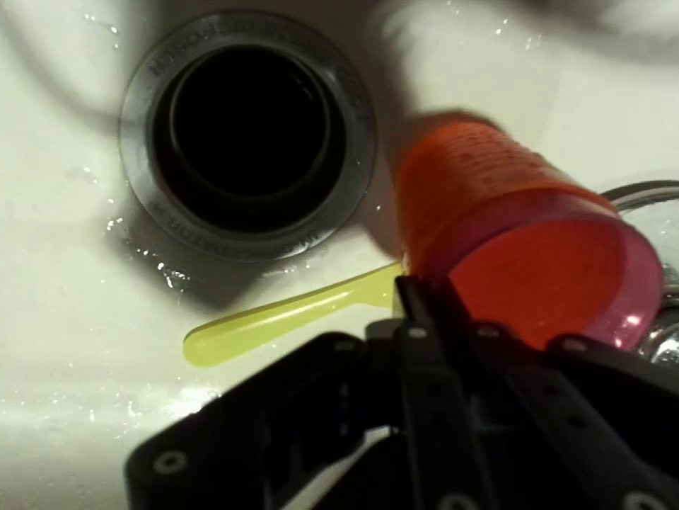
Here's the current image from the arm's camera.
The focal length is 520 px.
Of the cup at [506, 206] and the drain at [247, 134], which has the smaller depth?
The cup, I think.
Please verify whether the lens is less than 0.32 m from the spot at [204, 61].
yes
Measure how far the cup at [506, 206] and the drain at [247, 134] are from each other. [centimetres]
roughly 13.2 cm
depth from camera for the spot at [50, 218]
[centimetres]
That's 22.7 cm.
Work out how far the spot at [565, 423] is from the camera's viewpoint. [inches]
The camera is 3.5 in from the spot at [565, 423].
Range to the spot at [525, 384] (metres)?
0.099 m, roughly.
